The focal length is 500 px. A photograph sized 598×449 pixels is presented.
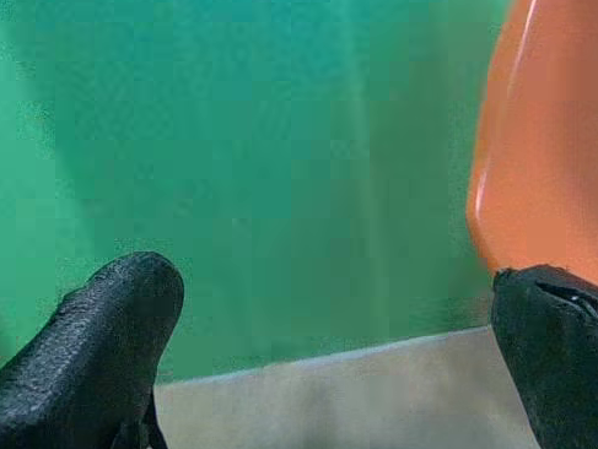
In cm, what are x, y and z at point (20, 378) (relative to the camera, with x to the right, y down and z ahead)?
(-3.4, 1.9, 6.0)

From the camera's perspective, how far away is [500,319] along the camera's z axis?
99 millimetres

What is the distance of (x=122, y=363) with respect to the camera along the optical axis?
0.072 m

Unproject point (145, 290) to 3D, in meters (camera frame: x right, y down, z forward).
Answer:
(-0.026, 0.011, 0.083)

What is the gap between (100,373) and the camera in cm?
6.5

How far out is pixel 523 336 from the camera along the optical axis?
0.088 m

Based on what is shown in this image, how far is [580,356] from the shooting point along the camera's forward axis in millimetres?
72

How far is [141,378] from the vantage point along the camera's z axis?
0.080 m

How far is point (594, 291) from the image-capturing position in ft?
0.261

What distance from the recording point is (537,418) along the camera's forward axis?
8.4cm

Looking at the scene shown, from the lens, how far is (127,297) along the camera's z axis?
76mm

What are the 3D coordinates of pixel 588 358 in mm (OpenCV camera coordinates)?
(41, 19, 71)
